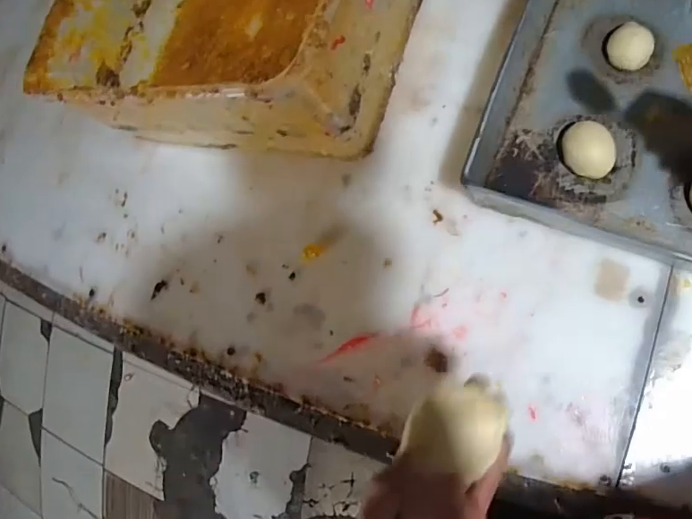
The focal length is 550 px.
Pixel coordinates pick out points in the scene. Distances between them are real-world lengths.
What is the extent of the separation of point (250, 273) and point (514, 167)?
0.28 m

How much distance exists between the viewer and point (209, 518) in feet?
5.02

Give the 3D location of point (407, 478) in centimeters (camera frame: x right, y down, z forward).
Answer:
(3.0, 12.7, 30.3)

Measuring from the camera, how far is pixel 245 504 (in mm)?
1490

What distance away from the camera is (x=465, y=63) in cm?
51.0

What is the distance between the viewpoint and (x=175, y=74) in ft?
2.05

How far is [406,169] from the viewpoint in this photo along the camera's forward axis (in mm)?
516

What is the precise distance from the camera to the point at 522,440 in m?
0.44

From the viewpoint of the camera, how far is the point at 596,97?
0.46 m

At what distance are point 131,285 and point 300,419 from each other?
257 mm

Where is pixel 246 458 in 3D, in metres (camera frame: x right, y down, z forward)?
(-0.319, 0.558, 1.519)

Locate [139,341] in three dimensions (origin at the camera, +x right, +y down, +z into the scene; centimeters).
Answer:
(-24.7, 8.8, 60.6)

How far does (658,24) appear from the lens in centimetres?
44.5

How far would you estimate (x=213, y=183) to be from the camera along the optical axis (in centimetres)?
59.4
